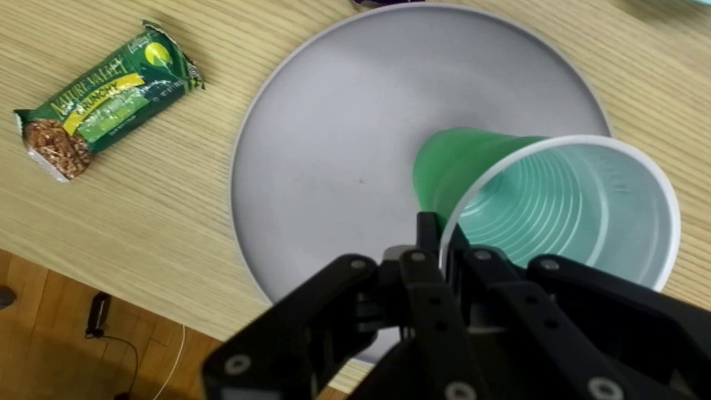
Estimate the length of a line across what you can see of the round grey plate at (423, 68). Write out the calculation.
Real size ≈ 23.7 cm
Opposite edges: (231, 212), (542, 41)
Size in the image = √((542 - 231)² + (212 - 41)²) = 355 px
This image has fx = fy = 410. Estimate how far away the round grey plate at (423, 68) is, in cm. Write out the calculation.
Depth = focal length · real size / size in the image = 410 · 23.7 / 355 = 27.4 cm
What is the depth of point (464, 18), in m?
0.248
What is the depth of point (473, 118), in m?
0.269
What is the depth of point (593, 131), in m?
0.263
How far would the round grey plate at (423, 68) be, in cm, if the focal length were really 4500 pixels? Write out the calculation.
Depth = focal length · real size / size in the image = 4500 · 23.7 / 355 = 300.4 cm
